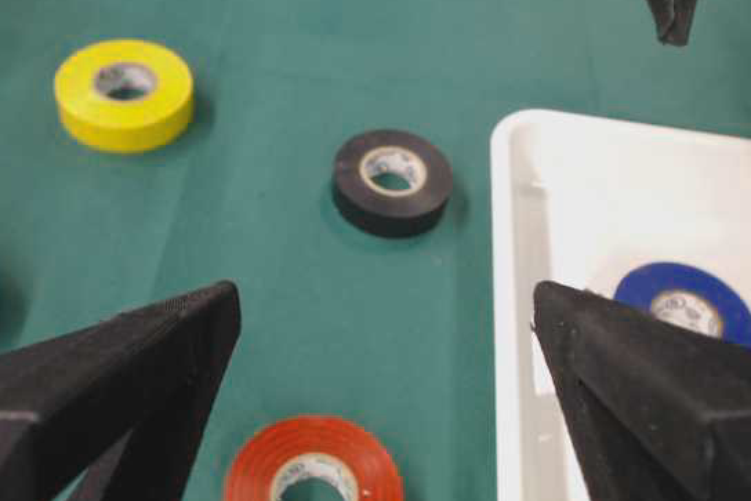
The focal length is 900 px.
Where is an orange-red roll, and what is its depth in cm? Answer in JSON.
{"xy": [250, 490], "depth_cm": 35.9}
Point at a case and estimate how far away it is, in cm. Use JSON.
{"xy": [519, 340], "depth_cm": 40.1}
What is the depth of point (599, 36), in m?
0.615
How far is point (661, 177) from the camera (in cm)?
51.1
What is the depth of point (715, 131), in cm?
56.7
